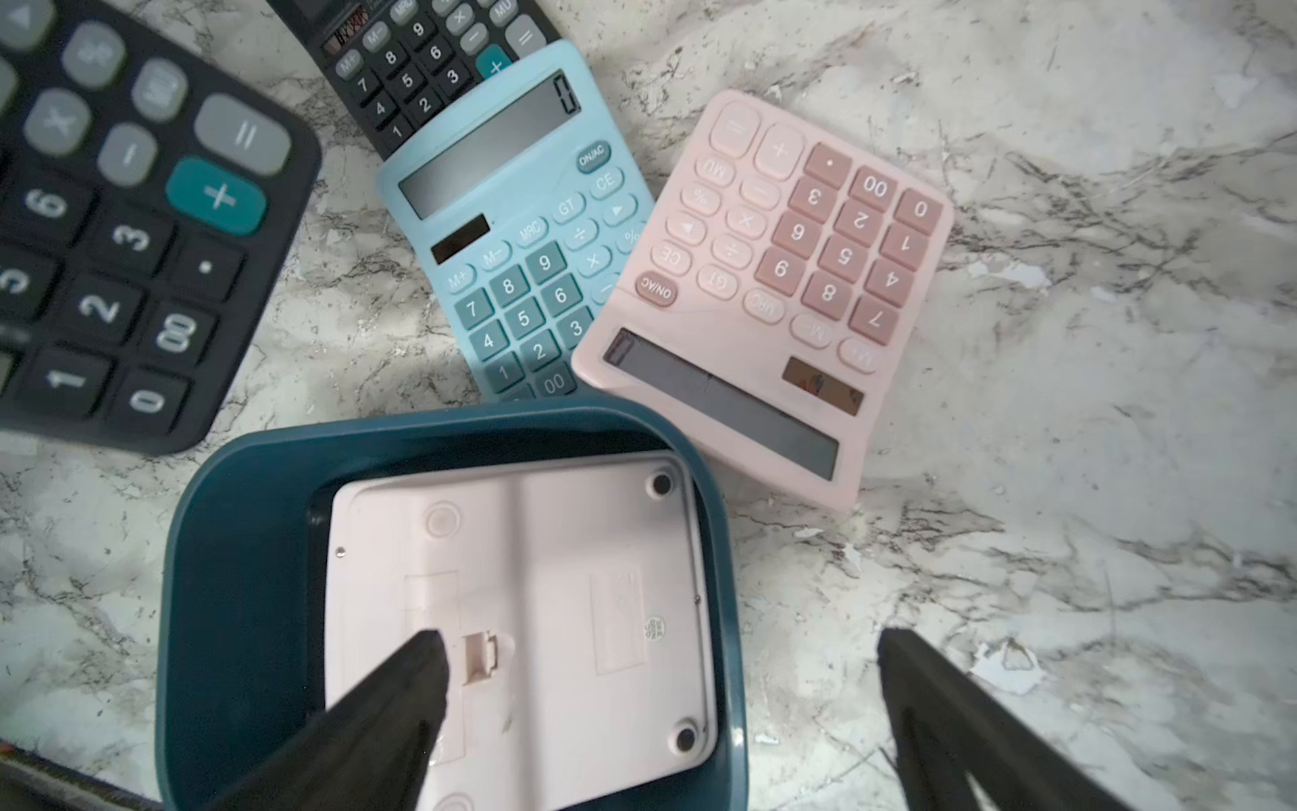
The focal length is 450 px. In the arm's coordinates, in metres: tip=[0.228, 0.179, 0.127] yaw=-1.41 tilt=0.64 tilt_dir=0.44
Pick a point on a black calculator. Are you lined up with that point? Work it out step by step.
Black calculator: pixel (159, 173)
Where the gripper would land if lowered vertically: (700, 569)
Error right in the picture ≈ -0.149 m
Error up in the picture ≈ 0.117 m
Picture right, in the arm's axes = (cos(yaw), sin(yaw)) = (cos(-1.41), sin(-1.41)) = (0.160, -0.987)
Picture up, in the arm's axes = (-sin(yaw), cos(yaw)) = (0.987, 0.160)
Move = error right × picture right + error up × picture up = -0.149 × (0.160, -0.987) + 0.117 × (0.987, 0.160) = (0.092, 0.166) m
Goal = tip + move = (0.228, 0.179) + (0.092, 0.166) = (0.320, 0.345) m
Length of the move = √(0.092² + 0.166²) = 0.190 m
Lined up (within 0.02 m)? 0.190 ≥ 0.02, so no
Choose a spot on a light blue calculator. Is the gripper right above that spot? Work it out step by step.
Light blue calculator: pixel (515, 190)
Where the gripper would land if lowered vertically: (700, 569)
Error right in the picture ≈ -0.085 m
Error up in the picture ≈ 0.161 m
Picture right, in the arm's axes = (cos(yaw), sin(yaw)) = (cos(-1.41), sin(-1.41)) = (0.160, -0.987)
Picture up, in the arm's axes = (-sin(yaw), cos(yaw)) = (0.987, 0.160)
Move = error right × picture right + error up × picture up = -0.085 × (0.160, -0.987) + 0.161 × (0.987, 0.160) = (0.145, 0.110) m
Goal = tip + move = (0.228, 0.179) + (0.145, 0.110) = (0.373, 0.289) m
Length of the move = √(0.145² + 0.110²) = 0.182 m
Lined up (within 0.02 m)? 0.182 ≥ 0.02, so no
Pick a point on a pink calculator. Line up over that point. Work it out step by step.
Pink calculator: pixel (754, 325)
Where the gripper would land if lowered vertically: (700, 569)
Error right in the picture ≈ 0.024 m
Error up in the picture ≈ 0.092 m
Picture right, in the arm's axes = (cos(yaw), sin(yaw)) = (cos(-1.41), sin(-1.41)) = (0.160, -0.987)
Picture up, in the arm's axes = (-sin(yaw), cos(yaw)) = (0.987, 0.160)
Move = error right × picture right + error up × picture up = 0.024 × (0.160, -0.987) + 0.092 × (0.987, 0.160) = (0.095, -0.009) m
Goal = tip + move = (0.228, 0.179) + (0.095, -0.009) = (0.323, 0.170) m
Length of the move = √(0.095² + (-0.009)²) = 0.095 m
Lined up already (within 0.02 m)? 0.095 ≥ 0.02, so no
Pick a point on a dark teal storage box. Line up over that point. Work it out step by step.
Dark teal storage box: pixel (240, 657)
Where the gripper would land if lowered vertically: (700, 569)
Error right in the picture ≈ -0.219 m
Error up in the picture ≈ -0.046 m
Picture right, in the arm's axes = (cos(yaw), sin(yaw)) = (cos(-1.41), sin(-1.41)) = (0.160, -0.987)
Picture up, in the arm's axes = (-sin(yaw), cos(yaw)) = (0.987, 0.160)
Move = error right × picture right + error up × picture up = -0.219 × (0.160, -0.987) + (-0.046) × (0.987, 0.160) = (-0.080, 0.209) m
Goal = tip + move = (0.228, 0.179) + (-0.080, 0.209) = (0.148, 0.388) m
Length of the move = √((-0.080)² + 0.209²) = 0.224 m
Lined up already (within 0.02 m)? 0.224 ≥ 0.02, so no
